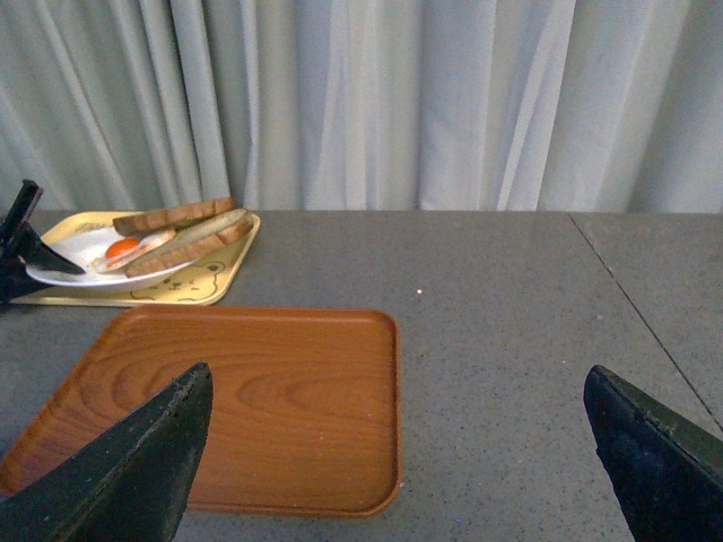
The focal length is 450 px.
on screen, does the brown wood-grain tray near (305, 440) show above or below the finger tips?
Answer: below
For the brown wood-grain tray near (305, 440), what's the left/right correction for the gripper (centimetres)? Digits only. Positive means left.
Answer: 5.4
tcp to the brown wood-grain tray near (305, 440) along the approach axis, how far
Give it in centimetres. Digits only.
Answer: 17.1
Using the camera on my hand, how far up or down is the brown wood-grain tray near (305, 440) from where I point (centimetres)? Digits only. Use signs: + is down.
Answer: 22.6
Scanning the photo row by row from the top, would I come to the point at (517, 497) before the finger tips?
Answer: no
